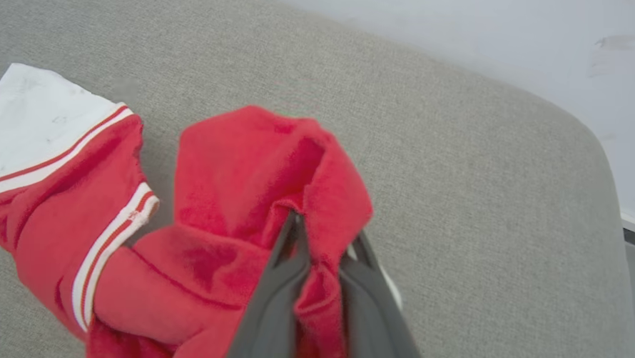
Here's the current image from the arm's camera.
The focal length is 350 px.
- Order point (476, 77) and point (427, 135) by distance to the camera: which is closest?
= point (427, 135)
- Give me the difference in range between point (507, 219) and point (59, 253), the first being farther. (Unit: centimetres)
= 11.7
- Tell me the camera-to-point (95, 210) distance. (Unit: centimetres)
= 19.4
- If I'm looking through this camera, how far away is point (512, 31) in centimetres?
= 49.5
